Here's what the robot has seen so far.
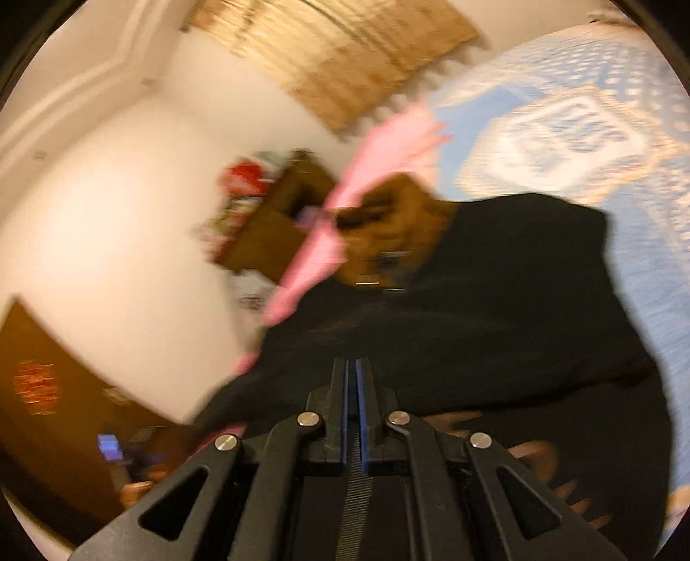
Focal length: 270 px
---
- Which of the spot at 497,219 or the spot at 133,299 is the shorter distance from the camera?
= spot at 497,219
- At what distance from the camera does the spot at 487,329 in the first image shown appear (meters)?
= 0.16
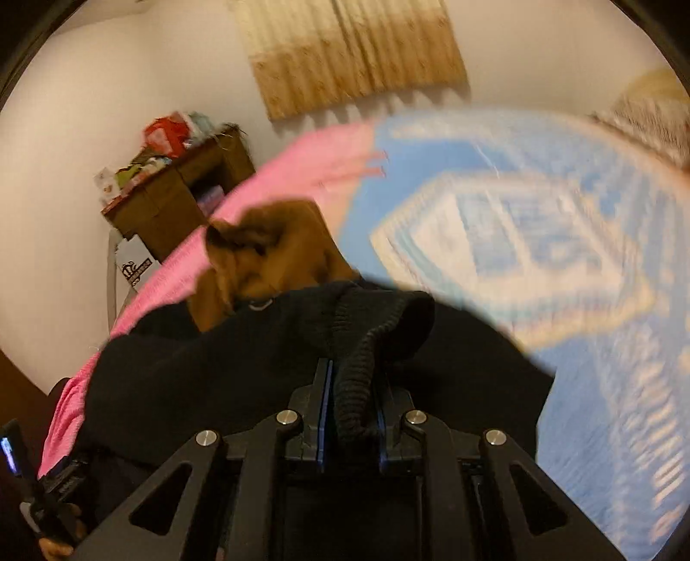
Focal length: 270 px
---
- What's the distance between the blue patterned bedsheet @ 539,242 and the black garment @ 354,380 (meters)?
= 0.25
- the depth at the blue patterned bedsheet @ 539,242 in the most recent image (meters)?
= 0.22
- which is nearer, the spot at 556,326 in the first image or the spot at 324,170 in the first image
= spot at 556,326 in the first image
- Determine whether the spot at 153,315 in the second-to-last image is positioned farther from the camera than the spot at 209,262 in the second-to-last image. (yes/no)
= no
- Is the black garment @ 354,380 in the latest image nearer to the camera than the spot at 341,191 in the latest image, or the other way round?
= black garment @ 354,380 in the latest image
